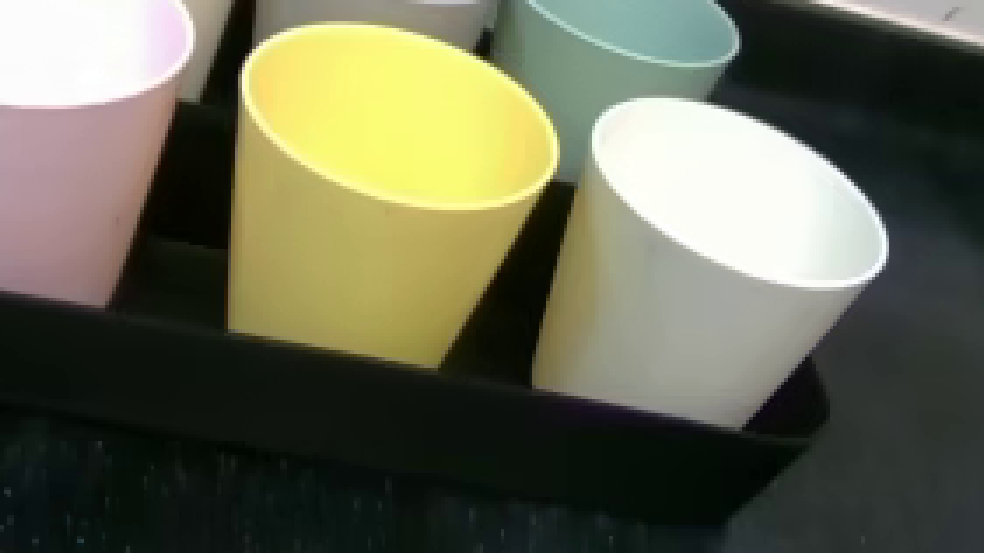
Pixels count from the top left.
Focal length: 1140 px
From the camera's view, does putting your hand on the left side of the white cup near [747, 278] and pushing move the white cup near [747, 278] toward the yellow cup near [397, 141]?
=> no
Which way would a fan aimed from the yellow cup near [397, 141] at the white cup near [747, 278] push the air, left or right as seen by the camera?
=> right
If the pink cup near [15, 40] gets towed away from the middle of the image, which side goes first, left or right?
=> left
